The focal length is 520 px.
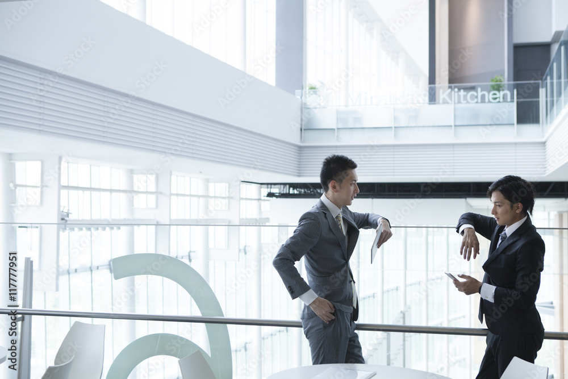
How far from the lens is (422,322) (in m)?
5.12

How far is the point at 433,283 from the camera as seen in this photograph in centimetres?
546

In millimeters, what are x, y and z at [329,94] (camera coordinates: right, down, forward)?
(1163, -2428, 13352)

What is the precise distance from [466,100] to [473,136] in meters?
0.83

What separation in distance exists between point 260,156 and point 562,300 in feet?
21.3

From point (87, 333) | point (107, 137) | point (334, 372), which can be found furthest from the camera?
point (107, 137)

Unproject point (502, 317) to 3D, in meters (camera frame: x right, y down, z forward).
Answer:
(0.89, 0.52, 2.14)

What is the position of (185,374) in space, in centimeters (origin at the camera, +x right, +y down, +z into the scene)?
(-40, 76, 215)

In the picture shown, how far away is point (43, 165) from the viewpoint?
322 inches

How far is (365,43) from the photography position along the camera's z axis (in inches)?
743

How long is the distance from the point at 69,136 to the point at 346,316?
5449 mm

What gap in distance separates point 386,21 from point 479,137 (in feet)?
28.1

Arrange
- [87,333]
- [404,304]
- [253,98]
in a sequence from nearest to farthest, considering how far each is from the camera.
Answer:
[87,333] < [404,304] < [253,98]

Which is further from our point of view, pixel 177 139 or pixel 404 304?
pixel 177 139

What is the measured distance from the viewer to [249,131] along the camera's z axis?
1128 centimetres

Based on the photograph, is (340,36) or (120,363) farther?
(340,36)

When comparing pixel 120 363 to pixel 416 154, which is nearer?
pixel 120 363

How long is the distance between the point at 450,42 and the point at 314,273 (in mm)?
17846

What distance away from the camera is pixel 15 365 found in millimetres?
3109

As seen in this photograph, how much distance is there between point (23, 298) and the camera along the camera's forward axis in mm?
3006

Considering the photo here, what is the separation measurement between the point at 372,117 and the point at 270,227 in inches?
384

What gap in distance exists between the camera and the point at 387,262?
4188 millimetres

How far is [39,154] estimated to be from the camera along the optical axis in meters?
8.19
